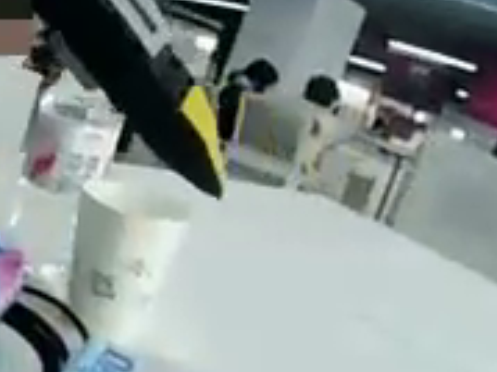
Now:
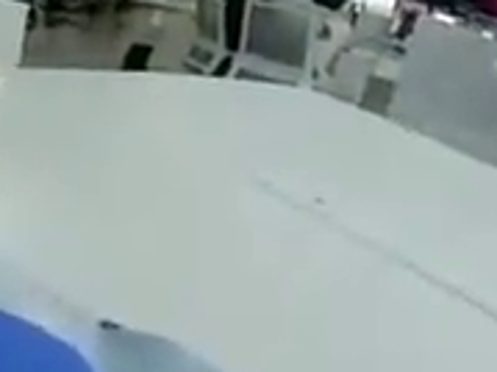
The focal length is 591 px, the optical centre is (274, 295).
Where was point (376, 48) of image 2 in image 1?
[361, 147]
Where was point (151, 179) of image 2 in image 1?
[263, 300]
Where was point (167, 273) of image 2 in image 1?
out of view
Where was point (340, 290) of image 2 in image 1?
out of view
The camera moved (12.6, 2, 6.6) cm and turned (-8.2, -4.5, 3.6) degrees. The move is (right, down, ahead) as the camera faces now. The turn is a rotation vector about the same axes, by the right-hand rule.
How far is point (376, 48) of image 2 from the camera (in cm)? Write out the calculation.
In image 1: (361, 147)
Lens distortion: too large to triangulate
Estimated depth ≈ 372.1 cm
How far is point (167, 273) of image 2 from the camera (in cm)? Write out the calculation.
In image 1: out of view, so can't triangulate
Estimated depth ≈ 32.3 cm
